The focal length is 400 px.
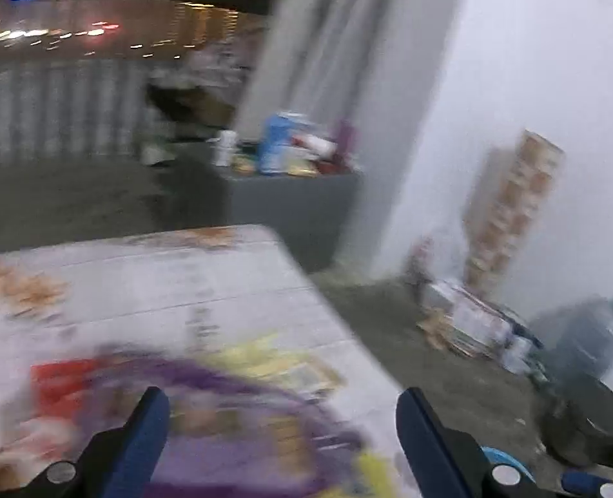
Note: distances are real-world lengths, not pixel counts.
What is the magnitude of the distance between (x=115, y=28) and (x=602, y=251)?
8.442 feet

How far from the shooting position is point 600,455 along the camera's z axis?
87.1 centimetres

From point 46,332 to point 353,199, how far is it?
4.046 feet

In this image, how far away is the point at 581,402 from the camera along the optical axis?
0.942 m

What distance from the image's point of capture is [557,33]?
4.267ft

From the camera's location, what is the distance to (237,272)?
1.636ft

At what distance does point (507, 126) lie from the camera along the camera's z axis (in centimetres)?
159.3

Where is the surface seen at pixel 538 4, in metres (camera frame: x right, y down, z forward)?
(1.037, -1.113, 1.293)

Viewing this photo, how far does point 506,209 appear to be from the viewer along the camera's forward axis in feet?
4.869

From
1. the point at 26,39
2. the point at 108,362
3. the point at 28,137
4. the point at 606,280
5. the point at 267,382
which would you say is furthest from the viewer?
the point at 28,137

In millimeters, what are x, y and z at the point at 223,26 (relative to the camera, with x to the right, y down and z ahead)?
(-463, -1344, 2077)

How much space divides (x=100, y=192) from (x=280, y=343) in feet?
5.284

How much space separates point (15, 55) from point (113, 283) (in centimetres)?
200.4

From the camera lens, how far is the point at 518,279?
160.0 centimetres

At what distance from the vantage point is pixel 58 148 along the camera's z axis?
6.276 ft

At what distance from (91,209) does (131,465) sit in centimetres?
170.3

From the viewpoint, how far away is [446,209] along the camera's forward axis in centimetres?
166.5

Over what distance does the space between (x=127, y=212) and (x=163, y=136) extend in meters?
0.674

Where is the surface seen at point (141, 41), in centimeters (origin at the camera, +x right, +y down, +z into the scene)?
(-89.4, -120.4, 189.2)

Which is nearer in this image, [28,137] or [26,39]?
[26,39]

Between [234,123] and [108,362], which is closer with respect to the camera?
[108,362]

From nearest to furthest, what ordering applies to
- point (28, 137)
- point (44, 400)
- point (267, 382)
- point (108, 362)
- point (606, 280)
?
point (44, 400) → point (108, 362) → point (267, 382) → point (606, 280) → point (28, 137)

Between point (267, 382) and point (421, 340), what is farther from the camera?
point (421, 340)
